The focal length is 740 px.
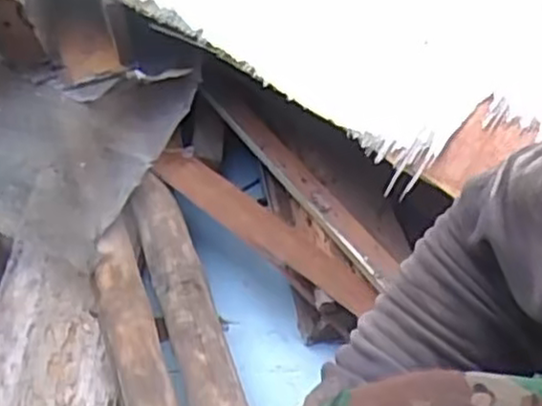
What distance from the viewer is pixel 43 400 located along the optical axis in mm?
674

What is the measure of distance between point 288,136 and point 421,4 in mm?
398

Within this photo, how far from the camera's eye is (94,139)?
0.85 meters

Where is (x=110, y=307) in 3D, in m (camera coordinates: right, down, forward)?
(-0.152, 0.099, 0.702)

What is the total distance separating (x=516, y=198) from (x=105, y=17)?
23.81 inches

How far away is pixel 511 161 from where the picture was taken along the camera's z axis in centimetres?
43.4

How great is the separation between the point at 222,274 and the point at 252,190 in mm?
178

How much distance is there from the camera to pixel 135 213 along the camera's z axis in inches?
31.50

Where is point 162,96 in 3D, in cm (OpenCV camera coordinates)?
(-12.8, -12.4, 87.7)

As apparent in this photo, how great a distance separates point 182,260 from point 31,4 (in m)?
0.37

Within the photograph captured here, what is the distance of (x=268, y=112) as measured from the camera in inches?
32.64

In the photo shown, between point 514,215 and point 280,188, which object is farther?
point 280,188

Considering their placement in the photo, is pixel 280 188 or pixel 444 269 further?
pixel 280 188

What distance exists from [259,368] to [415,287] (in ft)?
1.12

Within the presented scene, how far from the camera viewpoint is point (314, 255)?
0.78 metres

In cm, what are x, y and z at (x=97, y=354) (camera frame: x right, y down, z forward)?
(-16.9, 14.9, 72.4)

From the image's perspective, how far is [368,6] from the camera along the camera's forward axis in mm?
1085

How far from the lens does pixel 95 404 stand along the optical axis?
26.79 inches

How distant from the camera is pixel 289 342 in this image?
784 millimetres

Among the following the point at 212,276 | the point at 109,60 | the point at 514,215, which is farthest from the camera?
the point at 109,60

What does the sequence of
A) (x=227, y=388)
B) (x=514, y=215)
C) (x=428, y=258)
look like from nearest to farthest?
(x=514, y=215) < (x=428, y=258) < (x=227, y=388)

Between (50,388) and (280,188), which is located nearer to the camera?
(50,388)

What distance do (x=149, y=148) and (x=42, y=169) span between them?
121 millimetres
